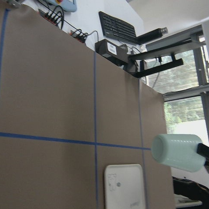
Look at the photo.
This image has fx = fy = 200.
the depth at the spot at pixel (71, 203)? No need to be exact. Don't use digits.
Sixty-four centimetres

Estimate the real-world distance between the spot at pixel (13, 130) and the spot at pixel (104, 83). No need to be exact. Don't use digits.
Forty-eight centimetres

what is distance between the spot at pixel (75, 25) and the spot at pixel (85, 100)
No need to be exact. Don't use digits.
Forty-two centimetres

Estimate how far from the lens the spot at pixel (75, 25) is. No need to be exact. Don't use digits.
Ninety-eight centimetres

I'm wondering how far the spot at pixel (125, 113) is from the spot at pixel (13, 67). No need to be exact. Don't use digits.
Sixty-one centimetres

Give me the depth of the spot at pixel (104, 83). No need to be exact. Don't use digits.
Ninety-one centimetres

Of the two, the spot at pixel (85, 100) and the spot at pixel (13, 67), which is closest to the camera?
The spot at pixel (13, 67)

